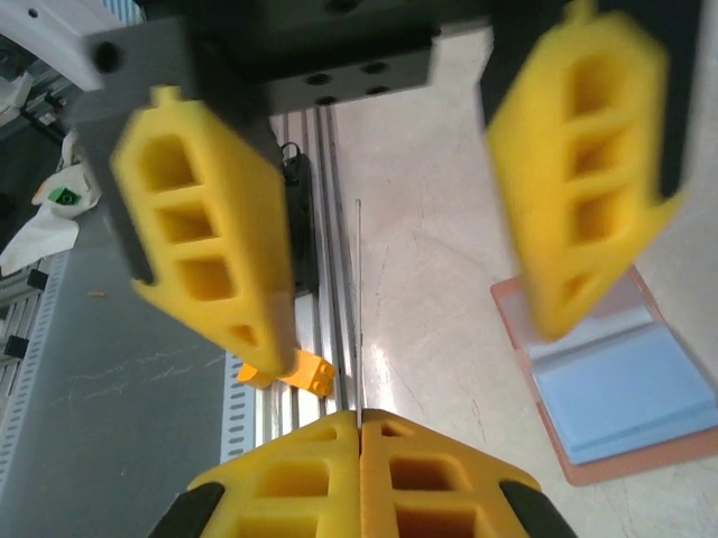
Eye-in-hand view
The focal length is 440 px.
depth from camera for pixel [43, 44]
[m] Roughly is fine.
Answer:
Close to 0.31 m.
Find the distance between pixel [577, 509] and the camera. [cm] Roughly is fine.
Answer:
It's about 29 cm away.
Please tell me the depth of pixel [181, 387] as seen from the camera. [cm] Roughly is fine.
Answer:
49 cm or so.
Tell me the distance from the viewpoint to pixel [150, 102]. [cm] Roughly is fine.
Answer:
Pixel [150, 102] sits about 8 cm away.
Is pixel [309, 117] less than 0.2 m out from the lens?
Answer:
nope
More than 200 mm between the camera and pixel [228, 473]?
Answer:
nope
